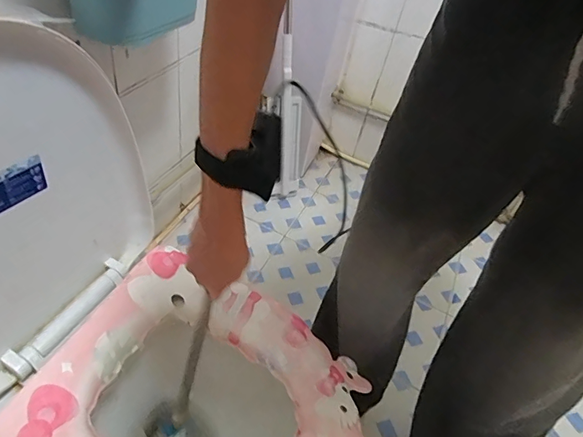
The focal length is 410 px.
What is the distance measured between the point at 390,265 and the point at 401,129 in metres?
0.220

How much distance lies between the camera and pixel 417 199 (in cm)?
57.0

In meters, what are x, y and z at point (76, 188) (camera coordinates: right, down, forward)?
(-0.308, -0.043, 0.556)

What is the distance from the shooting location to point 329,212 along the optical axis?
141.7 centimetres

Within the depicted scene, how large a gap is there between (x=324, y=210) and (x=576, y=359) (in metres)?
0.928

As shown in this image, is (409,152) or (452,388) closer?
(409,152)

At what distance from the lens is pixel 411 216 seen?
22.96 inches

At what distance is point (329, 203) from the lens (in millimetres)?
1455

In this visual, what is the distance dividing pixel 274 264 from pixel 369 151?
64.5 cm

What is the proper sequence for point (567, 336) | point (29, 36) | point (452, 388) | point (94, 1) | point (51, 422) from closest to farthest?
point (29, 36) → point (51, 422) → point (567, 336) → point (94, 1) → point (452, 388)

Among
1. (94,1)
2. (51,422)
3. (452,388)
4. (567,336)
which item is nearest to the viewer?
(51,422)

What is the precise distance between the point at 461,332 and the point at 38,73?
69.4 cm

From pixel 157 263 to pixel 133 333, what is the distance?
0.117 meters

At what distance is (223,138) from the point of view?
13.24 inches

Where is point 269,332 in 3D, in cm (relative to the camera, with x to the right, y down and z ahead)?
(-3.5, 16.7, 62.7)

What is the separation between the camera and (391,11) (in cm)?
124.3

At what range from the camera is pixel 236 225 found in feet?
1.297

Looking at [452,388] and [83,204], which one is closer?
[83,204]

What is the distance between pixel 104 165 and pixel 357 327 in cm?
49.8

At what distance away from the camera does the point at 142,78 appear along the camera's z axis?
0.843 m

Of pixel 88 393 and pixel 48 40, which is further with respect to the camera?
pixel 88 393

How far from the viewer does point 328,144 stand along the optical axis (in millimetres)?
1662

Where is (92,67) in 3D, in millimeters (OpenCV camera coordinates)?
(-243, -185, 464)
